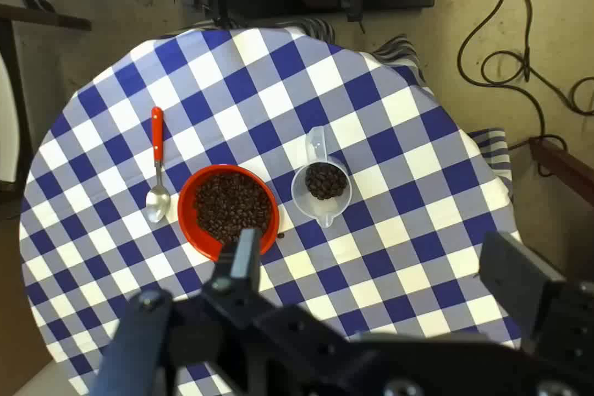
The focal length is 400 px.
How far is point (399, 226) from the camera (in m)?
0.626
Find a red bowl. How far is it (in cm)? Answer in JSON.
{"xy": [201, 240], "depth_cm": 65.7}
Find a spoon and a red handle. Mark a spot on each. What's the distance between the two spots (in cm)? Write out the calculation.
Spoon: at (157, 197), depth ≈ 67.3 cm
Red handle: at (157, 113), depth ≈ 64.2 cm
Offset in the image plane ≈ 13.3 cm
Depth offset = 67.3 - 64.2 = 3.1 cm
Total distance = √(offset in the image plane² + depth offset²) = √(13.3² + 3.1²) = 13.7 cm
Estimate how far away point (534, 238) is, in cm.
133.9
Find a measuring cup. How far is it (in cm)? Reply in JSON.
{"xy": [320, 209], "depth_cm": 60.9}
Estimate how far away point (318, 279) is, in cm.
67.5
